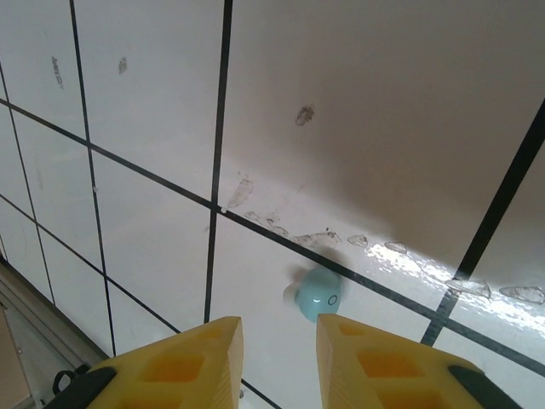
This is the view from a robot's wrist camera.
Operator: what depth is the surface at column 158, row 66 at
A. 12.5 inches
B. 5.7 inches
Robot: B
Operator: whats closer to the camera the surface at column 382, row 234 or the surface at column 465, row 91
A. the surface at column 382, row 234
B. the surface at column 465, row 91
Robot: B
Operator: Identify the one closer to the camera: the surface at column 36, row 160 or the surface at column 513, row 318.
A. the surface at column 36, row 160
B. the surface at column 513, row 318
Robot: B
Operator: What's the camera depth reading for the surface at column 413, row 192?
A. 1.9 inches
B. 4.0 inches
Robot: B
Operator: What's the distance to the surface at column 228, row 326 from the camera position?
A. 3.2 inches
B. 6.7 inches
C. 0.7 inches
D. 1.5 inches
Robot: A
